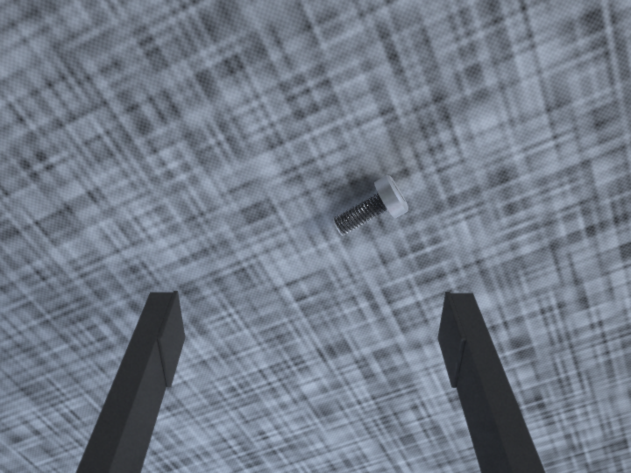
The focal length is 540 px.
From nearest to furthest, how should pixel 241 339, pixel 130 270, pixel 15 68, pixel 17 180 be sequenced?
pixel 15 68 < pixel 17 180 < pixel 130 270 < pixel 241 339

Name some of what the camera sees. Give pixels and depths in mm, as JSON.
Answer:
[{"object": "bolt", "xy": [373, 207], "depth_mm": 195}]

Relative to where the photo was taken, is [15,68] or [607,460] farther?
[607,460]

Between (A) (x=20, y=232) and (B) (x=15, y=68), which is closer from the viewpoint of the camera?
(B) (x=15, y=68)

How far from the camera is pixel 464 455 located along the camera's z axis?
11.16 inches

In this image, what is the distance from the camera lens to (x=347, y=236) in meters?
0.213

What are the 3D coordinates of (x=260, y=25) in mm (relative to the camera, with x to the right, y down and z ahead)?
(-17, -67, 172)

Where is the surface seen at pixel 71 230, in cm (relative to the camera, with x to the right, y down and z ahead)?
(-9.4, -0.2, 20.8)

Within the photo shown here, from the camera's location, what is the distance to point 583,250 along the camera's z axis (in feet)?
0.720

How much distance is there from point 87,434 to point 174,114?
0.174 meters

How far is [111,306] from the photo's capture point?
227 millimetres

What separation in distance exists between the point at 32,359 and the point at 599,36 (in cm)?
25.7

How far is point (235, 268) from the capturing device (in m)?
0.219

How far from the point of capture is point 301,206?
20.6 centimetres

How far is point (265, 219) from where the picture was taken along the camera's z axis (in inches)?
8.19

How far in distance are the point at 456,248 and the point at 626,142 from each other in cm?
7.1

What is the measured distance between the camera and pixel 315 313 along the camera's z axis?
232 millimetres

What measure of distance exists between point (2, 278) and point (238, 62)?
0.131 meters
